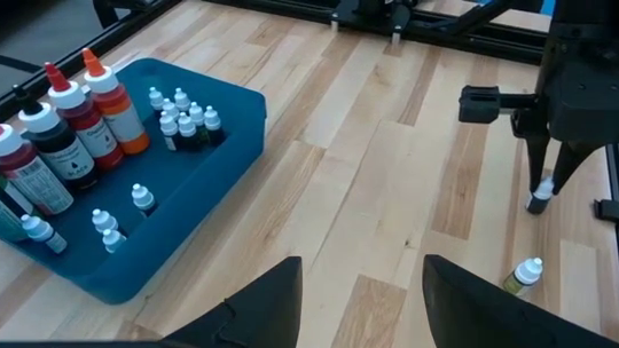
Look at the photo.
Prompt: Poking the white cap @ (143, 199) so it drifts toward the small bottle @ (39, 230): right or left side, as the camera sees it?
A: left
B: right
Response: B

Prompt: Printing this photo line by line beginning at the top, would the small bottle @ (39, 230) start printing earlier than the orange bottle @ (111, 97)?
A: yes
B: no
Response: B

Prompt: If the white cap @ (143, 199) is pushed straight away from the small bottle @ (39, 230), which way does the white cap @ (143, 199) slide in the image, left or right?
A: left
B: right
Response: B

